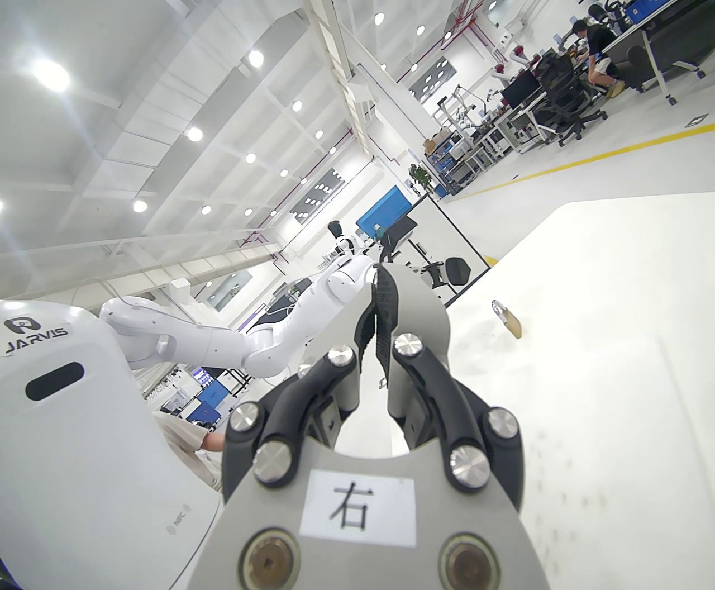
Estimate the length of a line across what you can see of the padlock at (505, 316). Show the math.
Physical size ≈ 6.5 cm
Edge pixels: (492, 301), (521, 334)
Size in the image = √((521 − 492)² + (334 − 301)²) = 44 px
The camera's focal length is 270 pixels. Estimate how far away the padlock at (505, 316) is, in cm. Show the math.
Depth = focal length × physical size / size in the image = 270 × 6.5 / 44 = 39.9 cm
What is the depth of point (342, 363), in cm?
8.6
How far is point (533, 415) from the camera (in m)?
0.285
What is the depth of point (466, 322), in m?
0.554
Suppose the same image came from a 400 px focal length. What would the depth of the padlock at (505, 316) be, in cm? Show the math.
Depth = focal length × physical size / size in the image = 400 × 6.5 / 44 = 59.1 cm
